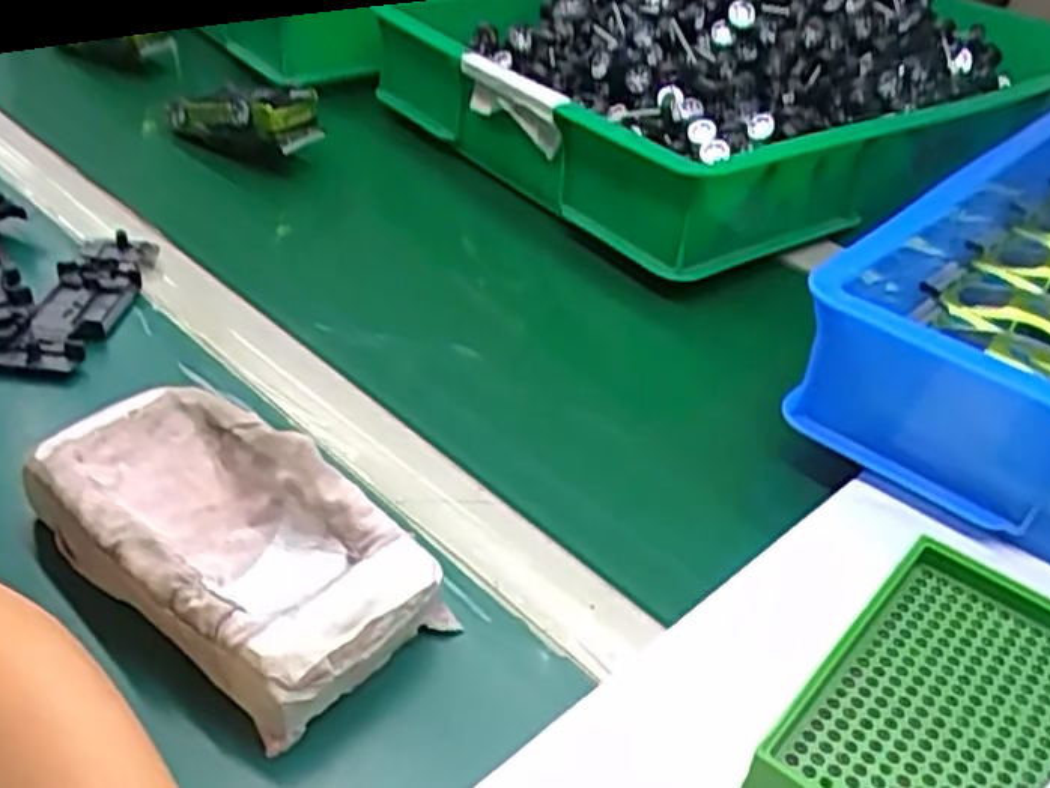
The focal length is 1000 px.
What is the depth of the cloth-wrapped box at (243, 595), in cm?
38.7
